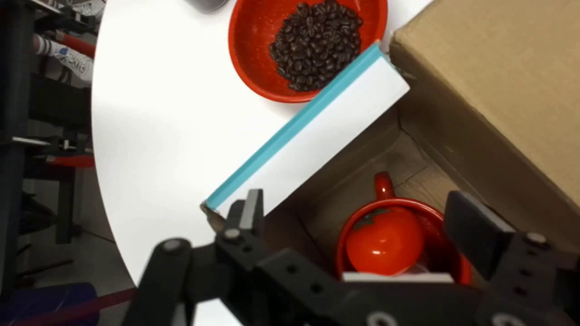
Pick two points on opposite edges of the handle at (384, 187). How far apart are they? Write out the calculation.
Real span: about 2.3 cm
Opposite edges: (381, 171), (386, 198)
Apparent span = sqrt((386 - 381)^2 + (198 - 171)^2) = 27 px
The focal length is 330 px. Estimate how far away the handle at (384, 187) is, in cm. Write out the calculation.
Distance from the camera = focal length * real span / apparent span = 330 * 2.3 / 27 = 28.1 cm
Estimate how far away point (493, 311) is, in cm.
7.5
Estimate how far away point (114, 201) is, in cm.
45.4
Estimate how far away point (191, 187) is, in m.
0.410
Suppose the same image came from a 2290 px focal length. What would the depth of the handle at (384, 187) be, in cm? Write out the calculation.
Distance from the camera = focal length * real span / apparent span = 2290 * 2.3 / 27 = 195.1 cm
